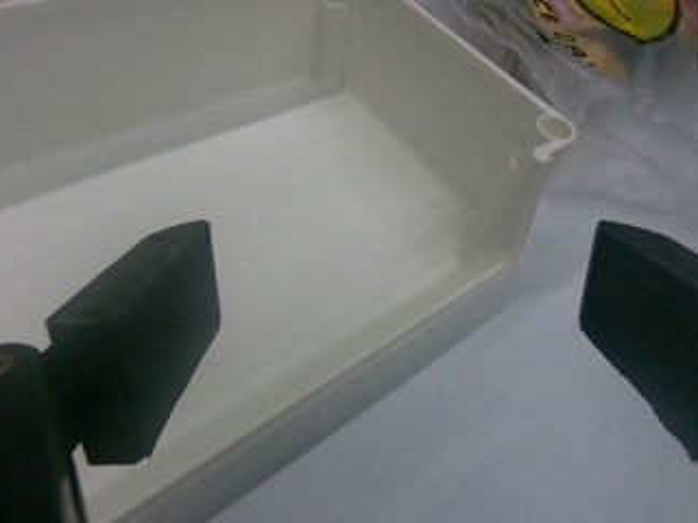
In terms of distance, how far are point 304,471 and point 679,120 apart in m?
0.380

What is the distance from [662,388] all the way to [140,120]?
0.289m

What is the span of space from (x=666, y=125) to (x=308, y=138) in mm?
281

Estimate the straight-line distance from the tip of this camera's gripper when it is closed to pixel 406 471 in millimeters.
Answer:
129

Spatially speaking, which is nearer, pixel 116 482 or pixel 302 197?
pixel 116 482

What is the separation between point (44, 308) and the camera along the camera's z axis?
0.723 feet

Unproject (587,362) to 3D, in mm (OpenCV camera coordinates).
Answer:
(122, 52, 235)

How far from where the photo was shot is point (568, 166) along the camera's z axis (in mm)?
321

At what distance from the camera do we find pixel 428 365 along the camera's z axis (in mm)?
225

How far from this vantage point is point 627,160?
0.332m

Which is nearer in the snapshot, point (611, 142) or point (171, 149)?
point (171, 149)

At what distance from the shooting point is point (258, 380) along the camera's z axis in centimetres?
21.3

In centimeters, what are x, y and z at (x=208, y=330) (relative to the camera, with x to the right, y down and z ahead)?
(-2.8, 1.4, 9.6)

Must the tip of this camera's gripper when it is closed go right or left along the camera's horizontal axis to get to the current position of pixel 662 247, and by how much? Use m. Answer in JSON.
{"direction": "right", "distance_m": 0.047}

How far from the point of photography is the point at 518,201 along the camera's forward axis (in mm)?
215

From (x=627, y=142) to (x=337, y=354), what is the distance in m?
0.279

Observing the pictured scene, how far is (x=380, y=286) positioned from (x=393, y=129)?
118mm

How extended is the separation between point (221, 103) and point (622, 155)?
283 mm

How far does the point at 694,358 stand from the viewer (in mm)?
73

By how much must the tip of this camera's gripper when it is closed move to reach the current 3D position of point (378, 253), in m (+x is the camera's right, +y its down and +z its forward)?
(0.007, 0.000, 0.151)

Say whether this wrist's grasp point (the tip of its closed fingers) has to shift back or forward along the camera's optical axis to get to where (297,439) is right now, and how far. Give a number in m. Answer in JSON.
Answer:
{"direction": "forward", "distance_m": 0.092}

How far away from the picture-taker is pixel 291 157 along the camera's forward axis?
0.293 meters

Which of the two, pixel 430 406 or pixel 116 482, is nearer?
pixel 116 482

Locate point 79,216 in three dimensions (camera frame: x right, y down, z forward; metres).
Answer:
(-0.140, -0.023, 0.252)

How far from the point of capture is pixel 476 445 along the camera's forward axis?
20.5 cm

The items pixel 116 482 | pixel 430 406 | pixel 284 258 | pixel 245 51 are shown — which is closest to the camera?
pixel 116 482

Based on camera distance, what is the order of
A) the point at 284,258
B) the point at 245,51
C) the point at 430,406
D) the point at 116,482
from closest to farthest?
the point at 116,482, the point at 430,406, the point at 284,258, the point at 245,51
